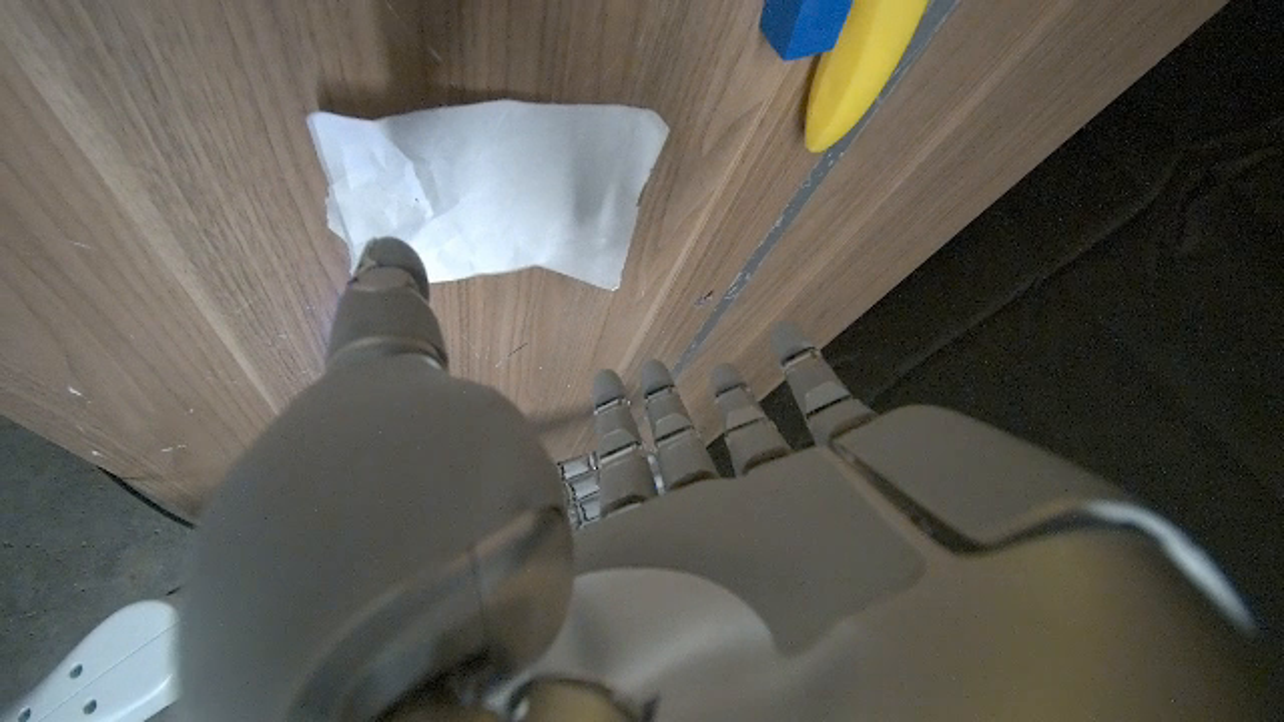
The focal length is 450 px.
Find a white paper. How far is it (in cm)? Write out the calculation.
Position in the image: (502, 181)
Edge pixels: (330, 185), (637, 198)
Size in the image = √((637 - 330)² + (198 - 185)²) = 307 px
Physical size ≈ 14.9 cm
Depth = focal length · physical size / size in the image = 450 · 14.9 / 307 = 21.8 cm
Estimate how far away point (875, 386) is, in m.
0.600
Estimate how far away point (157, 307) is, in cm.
21.8
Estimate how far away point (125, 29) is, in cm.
13.4
